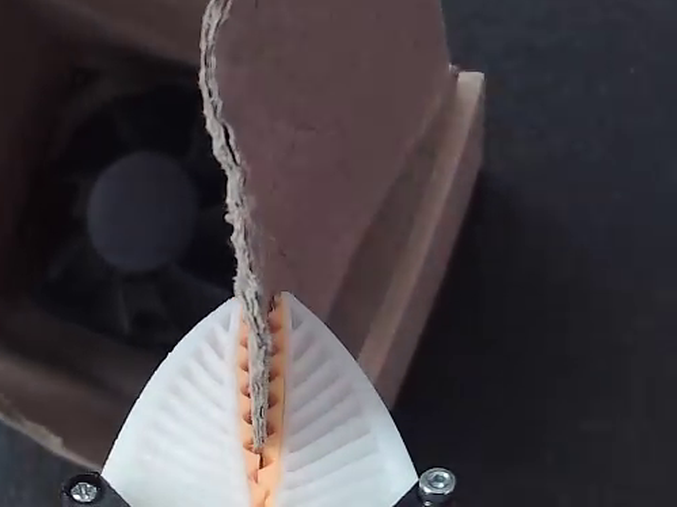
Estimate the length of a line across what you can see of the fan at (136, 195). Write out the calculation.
True size ~ 9.5 cm
Endpoints: (135, 343), (138, 92)
Apparent size = sqrt((138 - 135)**2 + (343 - 92)**2) = 251 px
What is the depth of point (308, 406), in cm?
11.5
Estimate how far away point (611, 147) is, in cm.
24.2
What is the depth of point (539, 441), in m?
0.226
